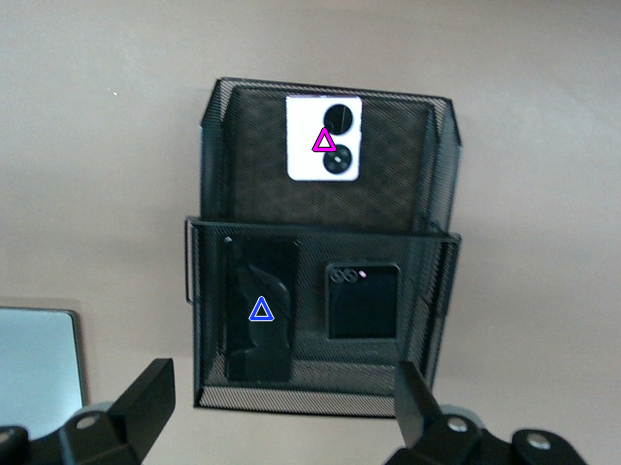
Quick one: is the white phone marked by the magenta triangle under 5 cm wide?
no
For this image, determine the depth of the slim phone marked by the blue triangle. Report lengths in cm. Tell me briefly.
Looks like 38 cm.
